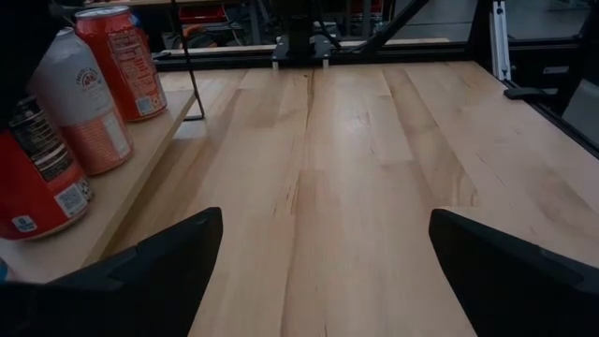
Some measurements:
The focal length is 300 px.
Query: To aim the TCP right at the silver can located at column 69, row 85, is that up or down in the image?
Result: up
Query: Left or right: where is the shelf plank located at column 42, row 258 relative to the jaws?
Result: left
Query: In the approach direction, what's the distance between the fingertips and the silver can located at column 69, row 85? [millimetres] A rough figure will do. Just the number.
Result: 153
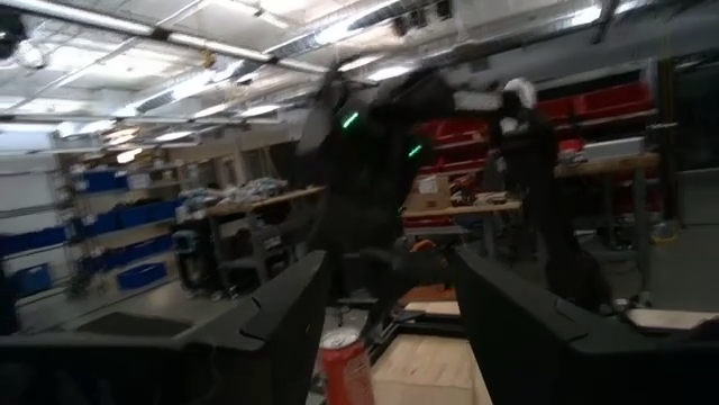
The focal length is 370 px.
Query: To aim the TCP right at the red can located at column 343, row 353, is that up or down in the image?
Result: down
Query: Left or right: where is the red can located at column 343, row 353 relative to the jaws?
Result: left
Query: In the approach direction, what's the distance between the fingertips and the red can located at column 343, row 353? [millimetres] A rough figure will do. Just the number.
Result: 262
